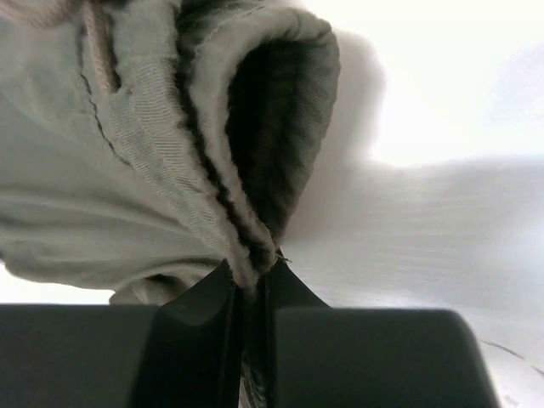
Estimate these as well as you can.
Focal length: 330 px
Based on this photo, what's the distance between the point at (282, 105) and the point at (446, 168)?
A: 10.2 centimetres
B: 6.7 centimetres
B

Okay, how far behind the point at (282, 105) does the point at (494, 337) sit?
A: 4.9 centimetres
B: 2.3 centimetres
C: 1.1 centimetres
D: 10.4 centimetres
B

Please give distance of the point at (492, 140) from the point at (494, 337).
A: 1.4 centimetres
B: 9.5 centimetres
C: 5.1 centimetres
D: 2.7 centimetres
B

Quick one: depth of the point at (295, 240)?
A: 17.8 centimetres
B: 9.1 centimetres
A

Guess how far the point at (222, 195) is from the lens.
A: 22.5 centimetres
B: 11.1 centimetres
B

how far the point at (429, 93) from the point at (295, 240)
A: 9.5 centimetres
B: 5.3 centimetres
A

